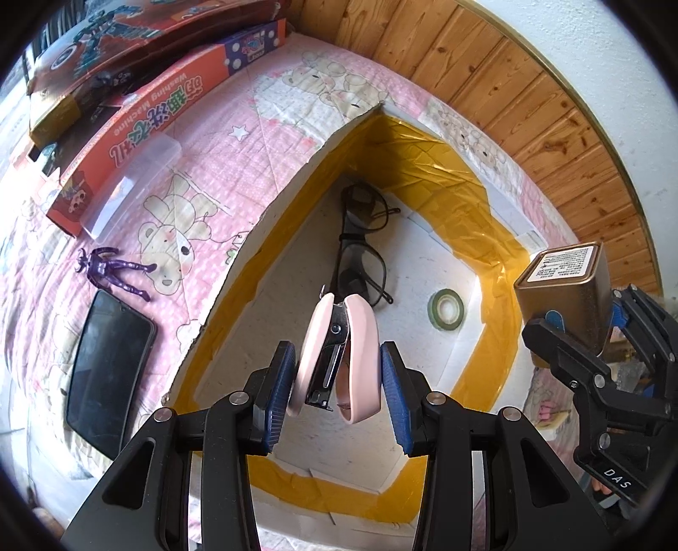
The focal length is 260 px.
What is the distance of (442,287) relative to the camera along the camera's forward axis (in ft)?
0.949

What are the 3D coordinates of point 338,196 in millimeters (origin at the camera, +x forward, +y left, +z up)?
(279, -4, 94)

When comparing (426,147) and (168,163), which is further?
(168,163)

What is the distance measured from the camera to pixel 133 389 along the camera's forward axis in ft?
0.580

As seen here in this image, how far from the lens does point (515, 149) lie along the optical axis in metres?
0.406

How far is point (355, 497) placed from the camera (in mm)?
181

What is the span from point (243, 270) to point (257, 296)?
0.265 feet

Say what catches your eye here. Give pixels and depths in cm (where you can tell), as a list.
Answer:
- white foam box (263, 237)
- clear plastic case (131, 182)
- black phone (108, 368)
- pink stapler (339, 360): 10.6 cm
- green tape roll (445, 307): 27.9 cm
- pink bear quilt (237, 156): 26.3 cm

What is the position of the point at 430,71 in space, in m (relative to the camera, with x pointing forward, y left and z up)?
(0.359, -0.183, 0.403)

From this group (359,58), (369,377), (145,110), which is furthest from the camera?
(359,58)

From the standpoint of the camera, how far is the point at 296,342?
0.235m

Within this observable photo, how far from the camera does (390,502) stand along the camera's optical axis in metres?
0.187

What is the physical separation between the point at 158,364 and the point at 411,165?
30.6 cm

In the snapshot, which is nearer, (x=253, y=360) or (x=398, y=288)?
(x=253, y=360)

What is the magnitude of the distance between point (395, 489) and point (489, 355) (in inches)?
6.56

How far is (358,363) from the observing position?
10.4cm

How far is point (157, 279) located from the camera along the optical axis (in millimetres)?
212

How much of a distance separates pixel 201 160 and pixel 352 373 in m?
0.283
